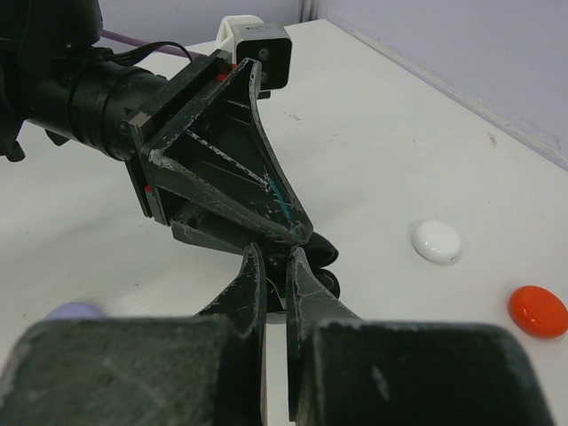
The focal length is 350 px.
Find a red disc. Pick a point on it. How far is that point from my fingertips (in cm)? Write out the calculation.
Where the fingertips would meet: pixel (279, 253), depth ≈ 14.9 cm
Red disc: pixel (537, 311), depth ≈ 31.3 cm
Ahead = object depth - fingertip depth = 31.3 - 14.9 = 16.4 cm
Right of the fingertips ≈ 23.3 cm
Down from the fingertips ≈ 7.2 cm
Straight-line distance = √(ahead² + right² + down²) = √(16.4² + 23.3² + 7.2²) = 29.4 cm
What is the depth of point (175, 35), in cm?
63.9
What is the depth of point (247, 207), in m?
0.162
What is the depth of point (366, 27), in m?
0.664
